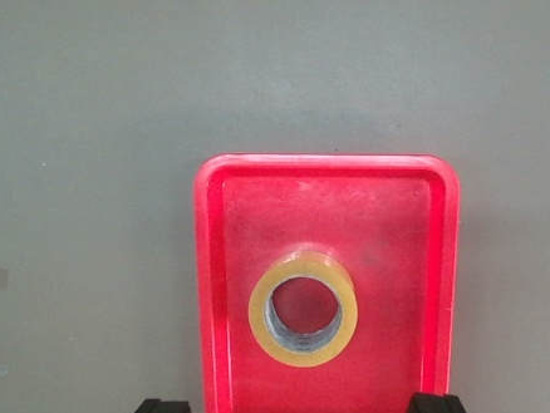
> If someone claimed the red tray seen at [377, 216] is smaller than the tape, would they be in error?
Yes
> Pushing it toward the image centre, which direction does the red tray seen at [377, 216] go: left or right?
Left
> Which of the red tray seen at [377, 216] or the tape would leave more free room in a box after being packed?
The tape
